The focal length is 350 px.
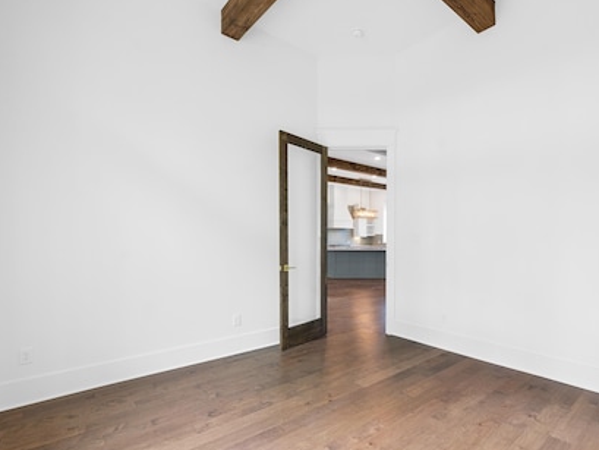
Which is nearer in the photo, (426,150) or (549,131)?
(549,131)

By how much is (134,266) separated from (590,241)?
3636 mm

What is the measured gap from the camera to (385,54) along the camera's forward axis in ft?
13.1

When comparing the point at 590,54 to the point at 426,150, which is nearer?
the point at 590,54

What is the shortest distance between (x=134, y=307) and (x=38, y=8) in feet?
7.38

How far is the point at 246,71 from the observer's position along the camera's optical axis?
3767mm

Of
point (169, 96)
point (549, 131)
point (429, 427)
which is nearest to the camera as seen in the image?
point (429, 427)

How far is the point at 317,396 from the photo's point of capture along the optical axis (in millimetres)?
2573

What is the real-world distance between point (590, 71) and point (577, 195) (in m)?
0.95

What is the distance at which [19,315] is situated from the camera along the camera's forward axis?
2770mm

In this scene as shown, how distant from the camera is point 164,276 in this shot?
10.8 ft

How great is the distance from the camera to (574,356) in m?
2.42

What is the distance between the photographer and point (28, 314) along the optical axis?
9.17 ft

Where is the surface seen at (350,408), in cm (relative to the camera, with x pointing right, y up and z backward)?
(37, -126, -236)

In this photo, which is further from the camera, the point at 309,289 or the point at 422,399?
the point at 309,289

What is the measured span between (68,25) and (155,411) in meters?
2.82

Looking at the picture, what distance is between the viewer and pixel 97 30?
308 centimetres

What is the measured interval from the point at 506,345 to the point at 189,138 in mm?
3401

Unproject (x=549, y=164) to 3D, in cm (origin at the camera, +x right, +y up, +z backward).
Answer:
(207, 50, -262)

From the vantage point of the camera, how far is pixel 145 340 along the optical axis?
3.20m

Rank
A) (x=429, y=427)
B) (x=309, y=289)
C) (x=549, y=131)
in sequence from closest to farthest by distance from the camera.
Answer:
(x=429, y=427)
(x=549, y=131)
(x=309, y=289)

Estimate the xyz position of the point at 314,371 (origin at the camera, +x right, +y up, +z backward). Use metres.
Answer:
(0.16, -1.27, -3.04)

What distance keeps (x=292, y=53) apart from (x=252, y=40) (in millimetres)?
466
